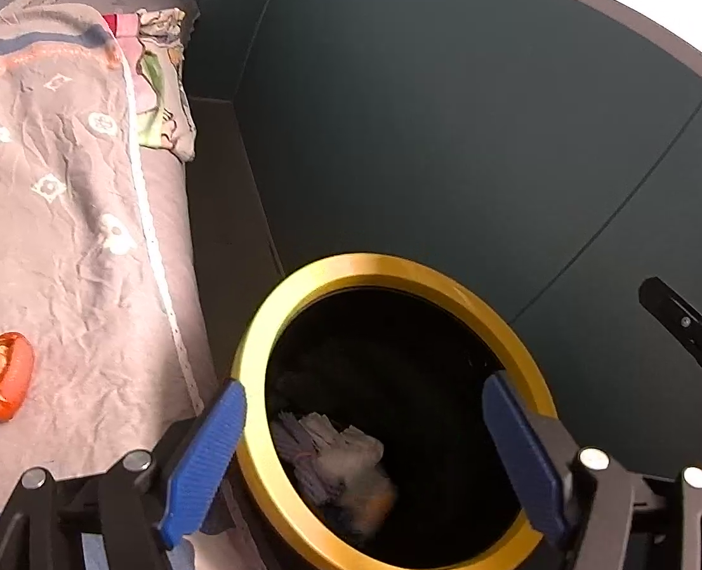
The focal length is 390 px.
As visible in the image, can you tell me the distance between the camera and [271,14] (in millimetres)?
1190

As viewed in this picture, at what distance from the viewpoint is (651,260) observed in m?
0.294

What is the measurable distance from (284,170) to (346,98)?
13.38 inches

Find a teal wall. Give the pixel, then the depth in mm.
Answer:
(459, 135), 504 mm

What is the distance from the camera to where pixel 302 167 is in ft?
3.064

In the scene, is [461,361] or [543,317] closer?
[461,361]

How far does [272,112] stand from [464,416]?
1076mm

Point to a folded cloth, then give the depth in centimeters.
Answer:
[161,84], 51.0 centimeters

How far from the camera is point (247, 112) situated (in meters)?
1.350

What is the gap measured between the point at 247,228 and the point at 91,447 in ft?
3.069

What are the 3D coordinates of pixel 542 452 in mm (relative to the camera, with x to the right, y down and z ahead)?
(43, 39, 76)

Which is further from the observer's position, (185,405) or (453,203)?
(453,203)

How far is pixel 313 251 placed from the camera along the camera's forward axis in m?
0.886

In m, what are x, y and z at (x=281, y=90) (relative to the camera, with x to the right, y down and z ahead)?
(-0.215, -0.589, 1.069)

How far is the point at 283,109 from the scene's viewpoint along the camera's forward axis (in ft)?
3.455

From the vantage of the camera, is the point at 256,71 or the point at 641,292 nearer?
the point at 641,292

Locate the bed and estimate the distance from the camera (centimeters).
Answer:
(66, 230), 29.7 centimeters

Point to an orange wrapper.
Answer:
[4, 376]

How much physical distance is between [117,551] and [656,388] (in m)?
0.419

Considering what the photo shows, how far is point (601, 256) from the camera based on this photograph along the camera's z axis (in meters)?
0.343

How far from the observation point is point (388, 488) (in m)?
0.399
